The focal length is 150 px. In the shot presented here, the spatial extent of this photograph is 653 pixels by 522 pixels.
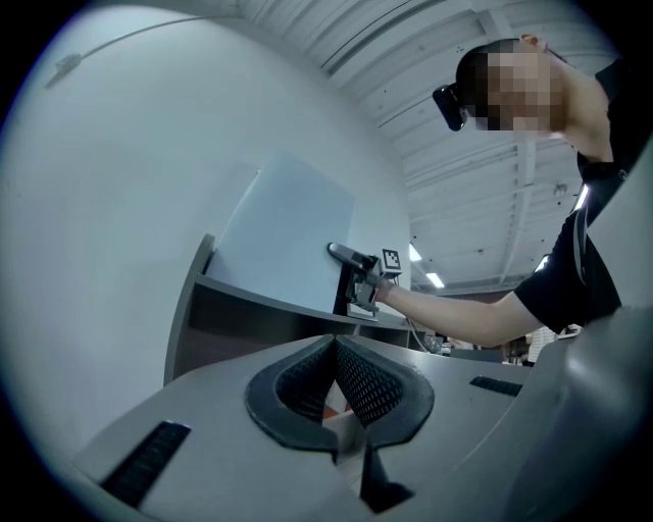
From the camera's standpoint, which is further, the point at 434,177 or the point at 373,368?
the point at 434,177

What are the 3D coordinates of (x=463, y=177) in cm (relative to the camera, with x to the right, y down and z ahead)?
(157.7, -96.5, 133.2)

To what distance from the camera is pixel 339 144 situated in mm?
632

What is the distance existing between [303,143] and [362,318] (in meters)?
0.637

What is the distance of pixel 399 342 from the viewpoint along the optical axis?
1.649 feet

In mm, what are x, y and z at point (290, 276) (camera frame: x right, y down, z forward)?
(-71, 31, 276)

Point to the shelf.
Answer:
(256, 306)

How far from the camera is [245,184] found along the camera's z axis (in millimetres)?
328

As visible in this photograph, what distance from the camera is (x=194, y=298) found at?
0.187 metres

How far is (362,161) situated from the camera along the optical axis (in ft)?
2.459

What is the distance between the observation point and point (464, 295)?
12.997 feet

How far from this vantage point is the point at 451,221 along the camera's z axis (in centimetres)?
204.2

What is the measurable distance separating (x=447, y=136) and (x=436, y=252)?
98.44 inches

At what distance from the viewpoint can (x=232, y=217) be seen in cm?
23.3

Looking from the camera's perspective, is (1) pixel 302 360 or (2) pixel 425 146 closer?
(1) pixel 302 360

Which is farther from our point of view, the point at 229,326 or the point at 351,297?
the point at 351,297

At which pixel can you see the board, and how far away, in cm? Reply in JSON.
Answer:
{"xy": [286, 236], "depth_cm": 28.5}

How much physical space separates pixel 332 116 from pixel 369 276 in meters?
0.863

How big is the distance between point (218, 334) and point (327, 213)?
34.7 cm
